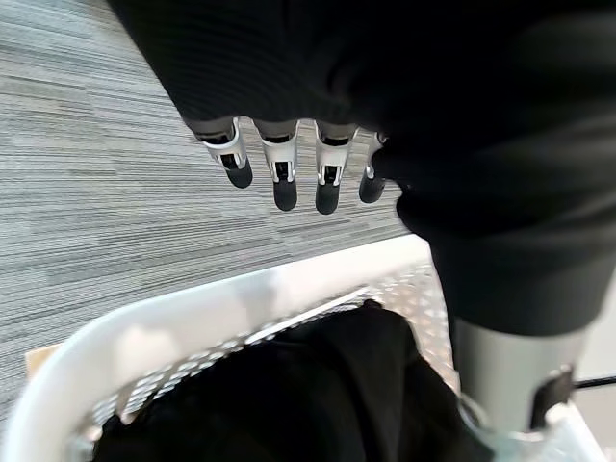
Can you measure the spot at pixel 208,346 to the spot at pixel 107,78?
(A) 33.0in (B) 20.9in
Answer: (A)
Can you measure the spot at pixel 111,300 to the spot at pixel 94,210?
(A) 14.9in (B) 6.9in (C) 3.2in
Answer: (B)
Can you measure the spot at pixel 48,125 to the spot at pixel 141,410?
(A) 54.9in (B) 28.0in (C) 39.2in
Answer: (B)
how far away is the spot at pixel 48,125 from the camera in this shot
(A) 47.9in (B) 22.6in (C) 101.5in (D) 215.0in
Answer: (B)
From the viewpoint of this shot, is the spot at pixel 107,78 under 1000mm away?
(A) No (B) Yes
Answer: (B)
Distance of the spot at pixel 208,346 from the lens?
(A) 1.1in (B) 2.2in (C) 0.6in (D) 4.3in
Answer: (D)
